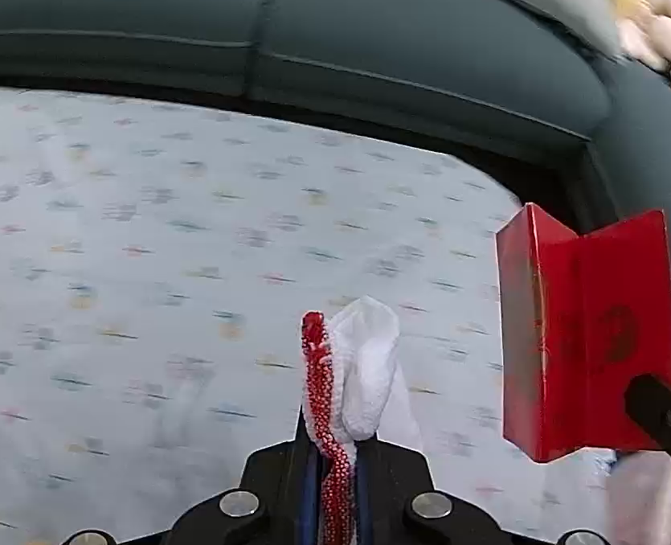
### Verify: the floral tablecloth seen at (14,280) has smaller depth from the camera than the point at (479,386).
Yes.

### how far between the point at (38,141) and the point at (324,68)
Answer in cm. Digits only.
52.4

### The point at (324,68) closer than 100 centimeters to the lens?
Yes.

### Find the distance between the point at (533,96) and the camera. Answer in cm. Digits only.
82.8

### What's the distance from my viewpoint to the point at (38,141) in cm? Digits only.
33.7

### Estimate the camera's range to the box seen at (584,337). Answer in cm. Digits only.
16.3

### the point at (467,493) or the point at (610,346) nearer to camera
point at (610,346)

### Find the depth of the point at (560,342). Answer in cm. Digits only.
15.6

